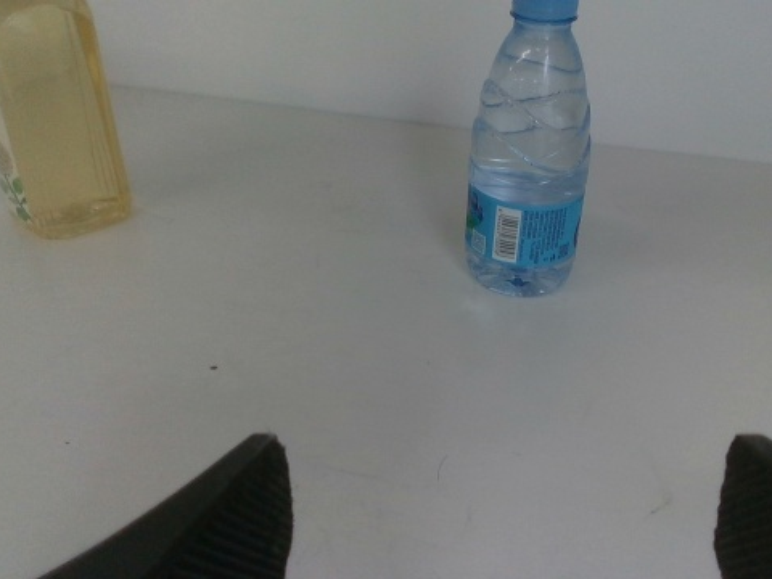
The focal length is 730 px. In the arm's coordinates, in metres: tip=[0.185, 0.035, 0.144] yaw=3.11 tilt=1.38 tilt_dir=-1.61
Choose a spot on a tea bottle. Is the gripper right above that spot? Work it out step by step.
Tea bottle: pixel (44, 131)
Spot straight below the gripper: below the image
Gap right in the image ≈ -0.243 m
Gap up in the image ≈ 0.304 m
Image right, in the arm's axes = (cos(yaw), sin(yaw)) = (cos(3.11), sin(3.11)) = (-1.000, 0.032)
Image up, in the arm's axes = (-sin(yaw), cos(yaw)) = (-0.032, -1.000)
Move = gap right × image right + gap up × image up = -0.243 × (-1.000, 0.032) + 0.304 × (-0.032, -1.000) = (0.233, -0.312) m
Target = tip + move = (0.185, 0.035) + (0.233, -0.312) = (0.418, -0.277) m
Distance to move = √(0.233² + (-0.312)²) = 0.389 m
Lined up (within 0.02 m)? 0.389 ≥ 0.02, so no
